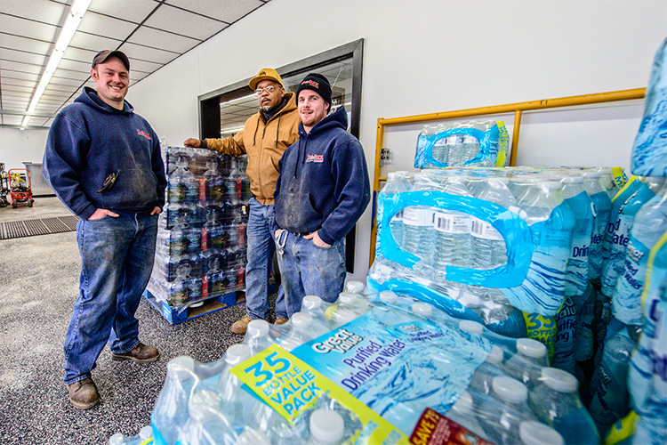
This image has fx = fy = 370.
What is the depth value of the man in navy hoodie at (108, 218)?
166.0 cm.
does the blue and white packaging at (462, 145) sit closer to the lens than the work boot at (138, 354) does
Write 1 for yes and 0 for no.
1
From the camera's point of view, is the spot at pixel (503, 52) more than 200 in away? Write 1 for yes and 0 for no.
0
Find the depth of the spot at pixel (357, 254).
257.4 cm.
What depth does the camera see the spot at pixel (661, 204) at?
66.9 cm.
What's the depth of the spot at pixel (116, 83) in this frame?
167.4 cm.
